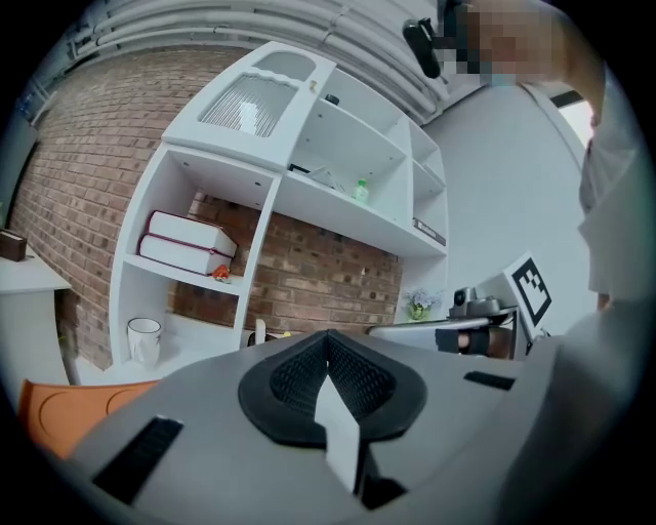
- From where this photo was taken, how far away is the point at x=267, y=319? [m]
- The depth is 0.553m.
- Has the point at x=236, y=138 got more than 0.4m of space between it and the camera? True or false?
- false
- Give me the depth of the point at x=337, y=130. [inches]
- Its depth is about 18.5in.
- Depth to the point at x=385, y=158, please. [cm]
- 54.9cm from the camera.
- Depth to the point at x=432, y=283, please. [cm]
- Depth: 59.8cm.
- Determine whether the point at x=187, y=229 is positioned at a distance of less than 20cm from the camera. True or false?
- false
